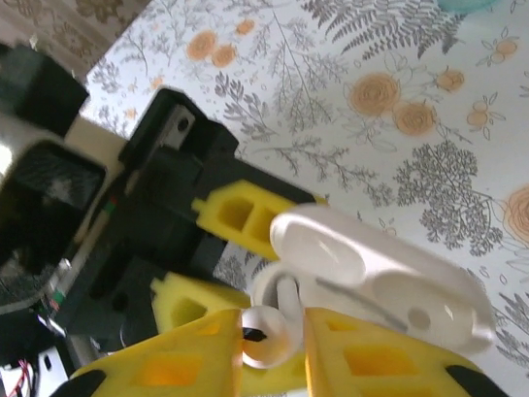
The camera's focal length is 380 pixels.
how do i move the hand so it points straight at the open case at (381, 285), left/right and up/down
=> 2.7 centimetres right; 0.8 centimetres up
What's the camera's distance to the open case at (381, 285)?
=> 9.4 centimetres
